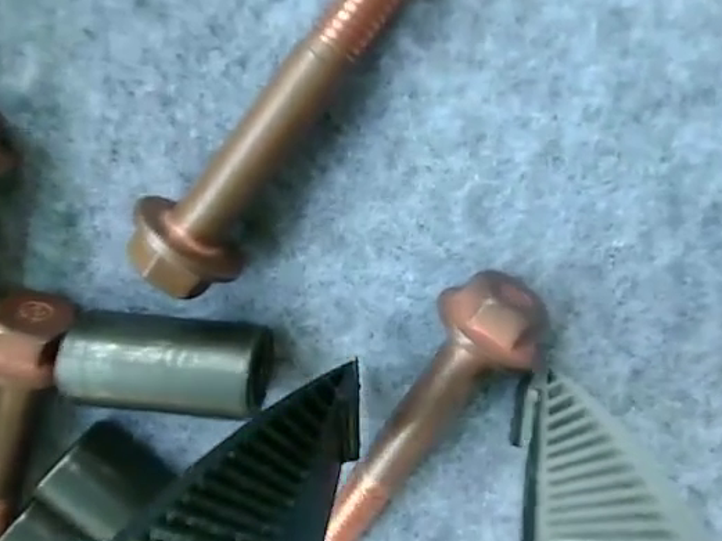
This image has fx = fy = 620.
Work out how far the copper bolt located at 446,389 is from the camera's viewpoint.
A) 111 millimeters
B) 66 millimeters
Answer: A) 111 millimeters
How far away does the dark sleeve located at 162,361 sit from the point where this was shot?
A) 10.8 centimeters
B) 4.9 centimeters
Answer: A) 10.8 centimeters
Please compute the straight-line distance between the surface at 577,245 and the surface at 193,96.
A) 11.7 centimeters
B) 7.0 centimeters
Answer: B) 7.0 centimeters
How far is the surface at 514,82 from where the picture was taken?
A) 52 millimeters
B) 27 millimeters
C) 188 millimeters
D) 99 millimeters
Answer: D) 99 millimeters
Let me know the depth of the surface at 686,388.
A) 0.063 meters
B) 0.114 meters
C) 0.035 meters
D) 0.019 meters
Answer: B) 0.114 meters
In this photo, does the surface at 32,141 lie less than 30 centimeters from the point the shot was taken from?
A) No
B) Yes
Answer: B) Yes
